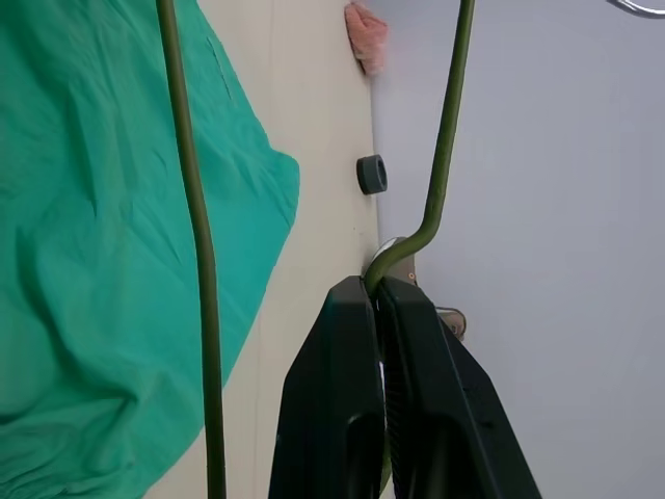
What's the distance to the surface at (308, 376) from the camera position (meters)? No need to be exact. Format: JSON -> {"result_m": 0.07}
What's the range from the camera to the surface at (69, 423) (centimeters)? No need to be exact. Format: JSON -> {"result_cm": 17}
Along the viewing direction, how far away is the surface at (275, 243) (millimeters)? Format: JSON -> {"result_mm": 380}
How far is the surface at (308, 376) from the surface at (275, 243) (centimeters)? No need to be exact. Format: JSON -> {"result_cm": 32}
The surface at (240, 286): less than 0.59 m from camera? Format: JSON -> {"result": true}
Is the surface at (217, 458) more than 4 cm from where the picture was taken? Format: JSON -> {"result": true}
